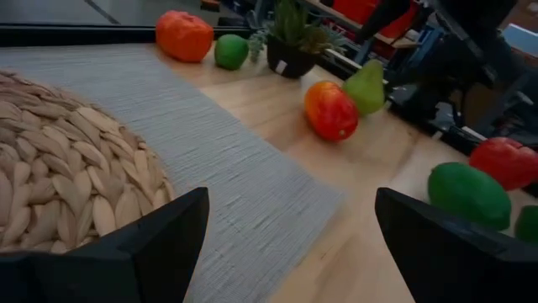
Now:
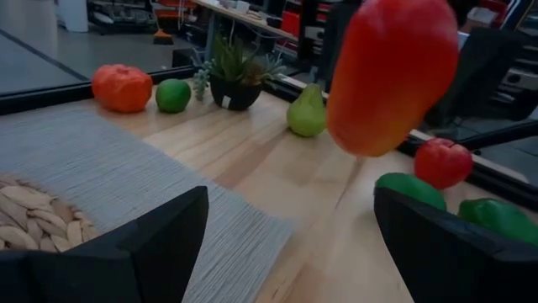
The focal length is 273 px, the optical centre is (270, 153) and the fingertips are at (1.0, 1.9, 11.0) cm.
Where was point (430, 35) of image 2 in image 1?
out of view
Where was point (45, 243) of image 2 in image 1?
[115, 165]
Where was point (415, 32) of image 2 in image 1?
out of view
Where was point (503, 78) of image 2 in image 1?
out of view
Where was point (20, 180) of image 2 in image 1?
[93, 105]
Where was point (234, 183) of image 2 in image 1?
[285, 145]
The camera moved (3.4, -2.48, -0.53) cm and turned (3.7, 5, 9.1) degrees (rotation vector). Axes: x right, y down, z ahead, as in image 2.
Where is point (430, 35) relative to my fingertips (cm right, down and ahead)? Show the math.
Match in image 1: out of view, so can't triangulate
Depth ≈ 12.1 cm
Right of the camera = (x − centre x) × depth / focal length = (430 − 270) × 12.1 / 273 = 7.1 cm
Down from the camera = (y − centre y) × depth / focal length = (35 − 153) × 12.1 / 273 = -5.2 cm
From the fingertips = (right, down, depth) − fingertips = (7.1, -5.2, 12.1) − (1.0, 1.9, 11.0) = (6.1, -7.1, 1.1) cm
Is that point where the fingertips would close? no
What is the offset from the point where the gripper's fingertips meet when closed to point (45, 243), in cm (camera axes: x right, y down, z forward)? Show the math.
Match in image 1: (115, 165)
Lens distortion: small
With the camera's turn undone = (115, 165) rotated by (-3.7, -5, -9.1) degrees = (86, 212)
Parallax in x = 86 − 45 = 41 px
Pixels from centre = 86 − 270 = -184 px
Depth = (focal length × move right − pixels from centre × move ahead) / parallax = (273 × 3.4 − (-184) × (-0.53)) / 41 = (928.2 − 97.52) / 41 = 830.68 / 41 = 20.3 cm
Right of the camera ≈ -17.0 cm
Down from the camera ≈ 6.7 cm
From the fingertips = (right, down, depth) − fingertips = (-17.0, 6.7, 20.3) − (1.0, 1.9, 11.0) = (-18.0, 4.8, 9.3) cm
Is that point where the fingertips would close? no
